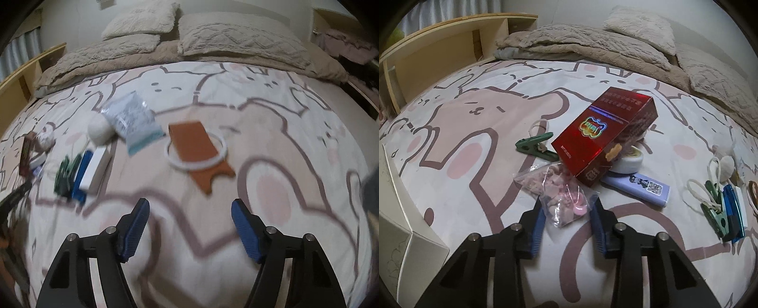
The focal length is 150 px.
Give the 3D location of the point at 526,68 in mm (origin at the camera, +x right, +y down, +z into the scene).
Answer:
(-134, -308, 393)

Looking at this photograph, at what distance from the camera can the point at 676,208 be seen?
0.103 meters

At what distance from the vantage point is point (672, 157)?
0.473 feet

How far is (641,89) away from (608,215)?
0.333 m

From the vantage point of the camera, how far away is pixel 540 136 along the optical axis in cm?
14.6

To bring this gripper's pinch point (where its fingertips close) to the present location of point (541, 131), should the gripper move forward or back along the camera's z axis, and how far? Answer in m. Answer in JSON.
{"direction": "forward", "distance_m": 0.053}

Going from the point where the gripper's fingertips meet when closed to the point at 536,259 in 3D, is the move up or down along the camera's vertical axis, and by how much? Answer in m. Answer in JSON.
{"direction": "down", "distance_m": 0.034}

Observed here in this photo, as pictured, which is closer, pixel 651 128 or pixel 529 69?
pixel 651 128

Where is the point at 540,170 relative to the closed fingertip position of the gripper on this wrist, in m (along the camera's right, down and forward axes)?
(-0.024, -0.028, 0.002)

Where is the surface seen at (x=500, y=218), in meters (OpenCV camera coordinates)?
(-0.056, 0.047, 0.106)

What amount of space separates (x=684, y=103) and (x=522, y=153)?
413mm

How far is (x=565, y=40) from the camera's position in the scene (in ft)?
1.441

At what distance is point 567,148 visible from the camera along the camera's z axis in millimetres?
119

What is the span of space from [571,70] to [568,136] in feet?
1.165

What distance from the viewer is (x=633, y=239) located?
0.065m

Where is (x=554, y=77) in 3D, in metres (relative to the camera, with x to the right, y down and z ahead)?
(-0.034, -0.220, 0.329)

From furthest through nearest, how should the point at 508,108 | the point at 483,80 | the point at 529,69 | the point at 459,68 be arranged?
the point at 459,68 → the point at 529,69 → the point at 483,80 → the point at 508,108

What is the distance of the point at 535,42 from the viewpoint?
0.463m

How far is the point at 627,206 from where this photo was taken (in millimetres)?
113

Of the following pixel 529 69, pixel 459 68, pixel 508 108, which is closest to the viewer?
pixel 508 108

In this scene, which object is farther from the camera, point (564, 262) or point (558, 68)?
point (558, 68)

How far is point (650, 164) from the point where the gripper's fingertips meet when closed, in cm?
9.6

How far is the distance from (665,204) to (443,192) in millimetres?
224

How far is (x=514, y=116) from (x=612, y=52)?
494 millimetres

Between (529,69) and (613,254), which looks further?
(529,69)

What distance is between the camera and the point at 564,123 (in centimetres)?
19.7

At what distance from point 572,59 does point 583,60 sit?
0.161 ft
